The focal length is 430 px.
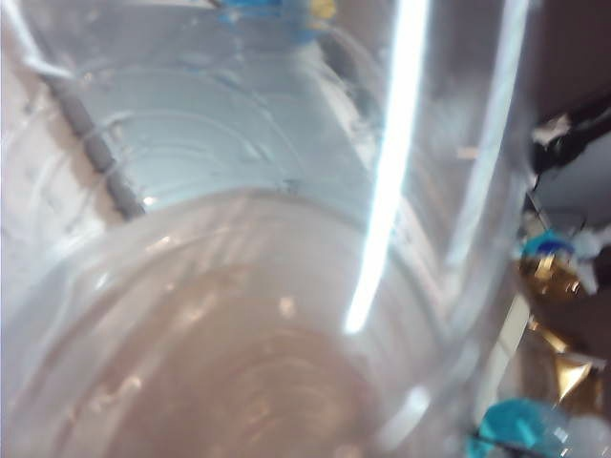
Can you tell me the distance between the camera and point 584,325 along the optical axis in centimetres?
57.7

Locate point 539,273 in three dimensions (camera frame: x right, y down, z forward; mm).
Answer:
(312, 62, 594)

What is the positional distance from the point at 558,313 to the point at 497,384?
256 mm

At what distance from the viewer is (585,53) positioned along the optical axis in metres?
0.458

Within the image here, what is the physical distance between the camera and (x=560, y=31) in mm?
462

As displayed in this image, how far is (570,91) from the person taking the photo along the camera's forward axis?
1.570 feet

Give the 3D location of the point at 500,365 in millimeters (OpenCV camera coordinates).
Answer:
(172, 125, 396)

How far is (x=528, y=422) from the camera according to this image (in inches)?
13.98

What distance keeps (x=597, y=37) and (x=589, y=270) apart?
29.8 cm

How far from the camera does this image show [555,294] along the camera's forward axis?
1.926 feet

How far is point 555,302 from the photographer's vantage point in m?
0.590

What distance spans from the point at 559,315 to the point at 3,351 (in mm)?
623

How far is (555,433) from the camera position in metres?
0.348

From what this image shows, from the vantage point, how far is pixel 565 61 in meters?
0.471

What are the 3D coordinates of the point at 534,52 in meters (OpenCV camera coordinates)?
(0.247, -0.194, 0.483)
